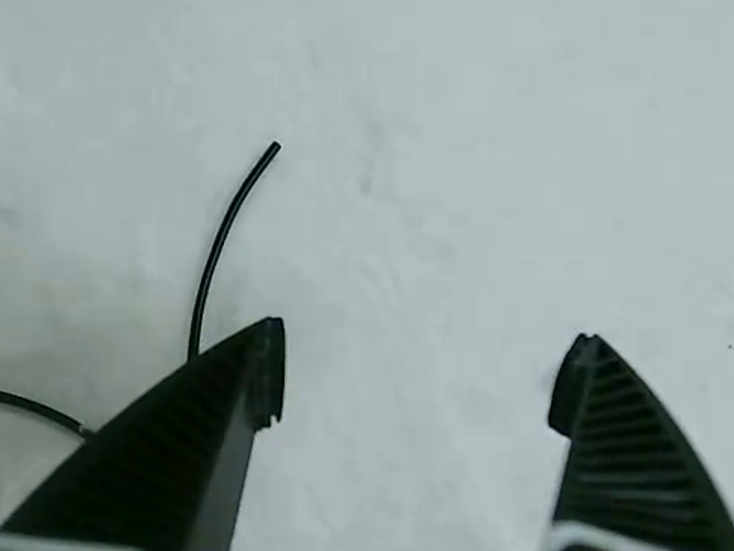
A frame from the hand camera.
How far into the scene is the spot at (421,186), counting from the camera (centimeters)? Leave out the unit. 23.4
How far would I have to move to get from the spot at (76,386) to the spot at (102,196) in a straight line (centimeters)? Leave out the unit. 6.5
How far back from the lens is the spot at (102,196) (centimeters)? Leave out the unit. 23.2
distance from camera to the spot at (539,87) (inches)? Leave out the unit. 9.4
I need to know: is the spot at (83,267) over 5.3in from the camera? Yep
